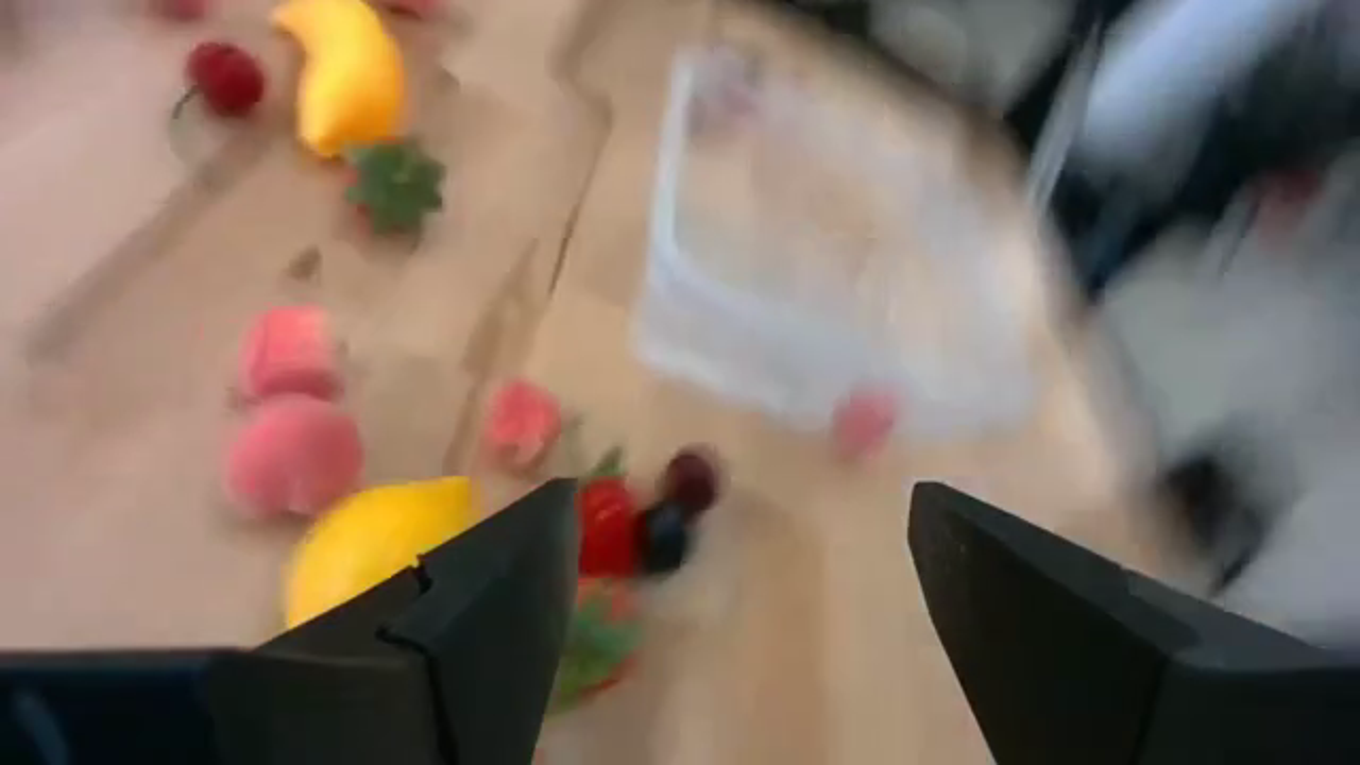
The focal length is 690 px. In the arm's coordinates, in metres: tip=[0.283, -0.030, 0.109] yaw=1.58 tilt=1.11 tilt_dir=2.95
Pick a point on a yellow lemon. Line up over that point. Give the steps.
Yellow lemon: pixel (394, 521)
Spot straight below the gripper: (584, 693)
Error right in the picture: about -0.056 m
Error up in the picture: about 0.027 m
Picture right, in the arm's axes = (cos(yaw), sin(yaw)) = (cos(1.58), sin(1.58)) = (-0.009, 1.000)
Picture up, in the arm's axes = (-sin(yaw), cos(yaw)) = (-1.000, -0.009)
Move = error right * picture right + error up * picture up = -0.056 * (-0.009, 1.000) + 0.027 * (-1.000, -0.009) = (-0.026, -0.056) m
Target = tip + move = (0.283, -0.030) + (-0.026, -0.056) = (0.257, -0.086) m
Length of the move = sqrt((-0.026)^2 + (-0.056)^2) = 0.062 m
Already lined up (within 0.02 m)? 0.062 >= 0.02, so no
